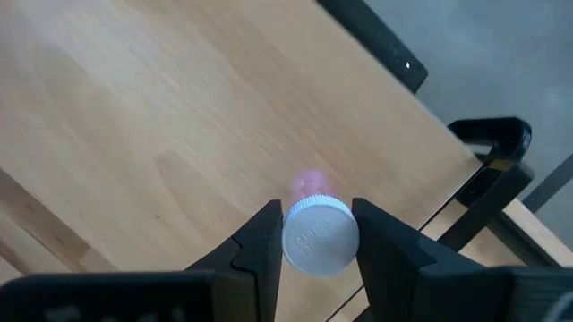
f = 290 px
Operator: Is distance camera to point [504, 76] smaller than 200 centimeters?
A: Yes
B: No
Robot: A: Yes
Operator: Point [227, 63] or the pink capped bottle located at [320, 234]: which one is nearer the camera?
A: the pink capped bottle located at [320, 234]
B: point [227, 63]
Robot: A: the pink capped bottle located at [320, 234]
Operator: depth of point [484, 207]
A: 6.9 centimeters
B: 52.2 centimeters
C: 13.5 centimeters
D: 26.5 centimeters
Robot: C: 13.5 centimeters
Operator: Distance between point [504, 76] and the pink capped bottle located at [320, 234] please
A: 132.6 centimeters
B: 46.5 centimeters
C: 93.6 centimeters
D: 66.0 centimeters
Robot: A: 132.6 centimeters
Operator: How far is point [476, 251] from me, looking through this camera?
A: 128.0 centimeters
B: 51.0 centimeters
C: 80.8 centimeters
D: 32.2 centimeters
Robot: D: 32.2 centimeters
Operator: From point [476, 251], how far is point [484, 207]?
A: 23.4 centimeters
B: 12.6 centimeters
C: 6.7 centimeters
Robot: A: 23.4 centimeters
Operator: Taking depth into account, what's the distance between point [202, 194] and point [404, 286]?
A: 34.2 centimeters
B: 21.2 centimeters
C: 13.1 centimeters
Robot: C: 13.1 centimeters
